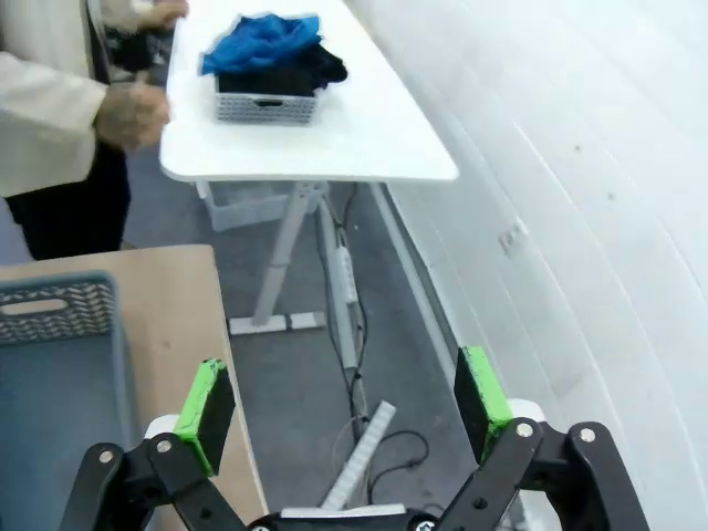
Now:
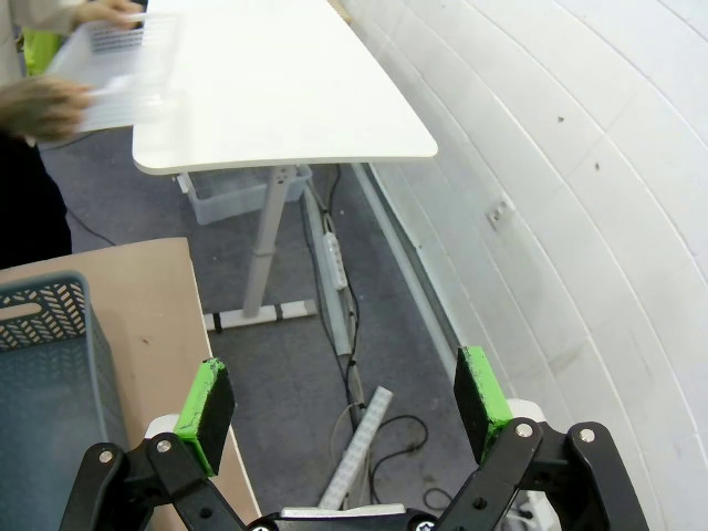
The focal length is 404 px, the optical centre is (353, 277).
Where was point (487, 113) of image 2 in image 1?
[505, 137]
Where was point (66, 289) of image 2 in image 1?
[95, 288]
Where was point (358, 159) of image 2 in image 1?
[377, 178]
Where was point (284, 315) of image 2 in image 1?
[294, 326]
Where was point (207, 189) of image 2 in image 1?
[224, 197]
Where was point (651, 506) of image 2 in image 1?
hidden
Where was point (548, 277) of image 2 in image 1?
[556, 302]
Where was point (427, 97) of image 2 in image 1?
[446, 118]
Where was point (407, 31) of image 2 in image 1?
[430, 51]
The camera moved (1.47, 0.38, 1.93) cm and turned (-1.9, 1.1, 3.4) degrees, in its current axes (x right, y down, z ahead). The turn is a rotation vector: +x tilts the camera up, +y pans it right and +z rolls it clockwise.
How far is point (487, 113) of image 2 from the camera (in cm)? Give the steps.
Same point in image 1: (505, 137)
Lens distortion: too large to triangulate
Estimated depth ≈ 125.6 cm
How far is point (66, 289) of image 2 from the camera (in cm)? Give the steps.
Same point in image 1: (95, 288)
Lens distortion: too large to triangulate
Estimated depth ≈ 32.5 cm
